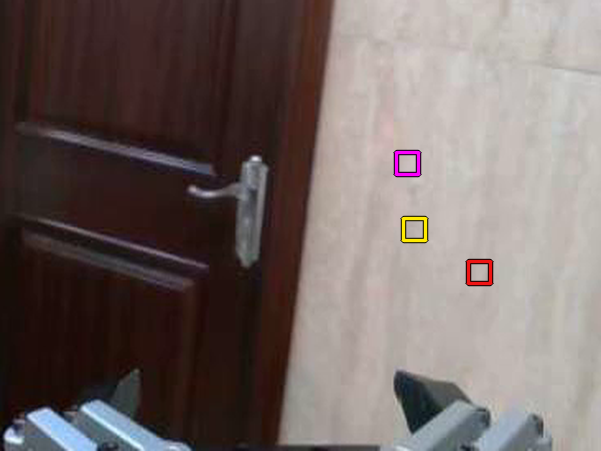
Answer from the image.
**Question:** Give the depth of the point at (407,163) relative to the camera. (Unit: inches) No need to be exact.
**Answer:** 32 in

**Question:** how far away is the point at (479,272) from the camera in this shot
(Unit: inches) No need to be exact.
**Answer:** 32 in

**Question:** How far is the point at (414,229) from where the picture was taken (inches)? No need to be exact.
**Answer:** 33 in

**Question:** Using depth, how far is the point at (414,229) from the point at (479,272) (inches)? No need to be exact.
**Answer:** 4 in

